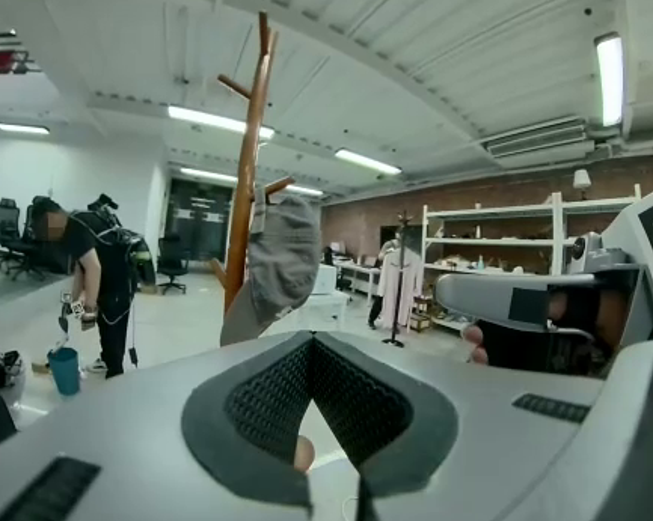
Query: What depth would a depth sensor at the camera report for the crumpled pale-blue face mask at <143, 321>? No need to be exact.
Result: No crumpled pale-blue face mask in view, so I can't say.
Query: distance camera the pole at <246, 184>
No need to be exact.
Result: In this image, the depth of the pole at <246, 184> is roughly 0.4 metres.
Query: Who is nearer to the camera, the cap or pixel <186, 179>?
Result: Of the cap and pixel <186, 179>, the lower depth value goes to the cap.
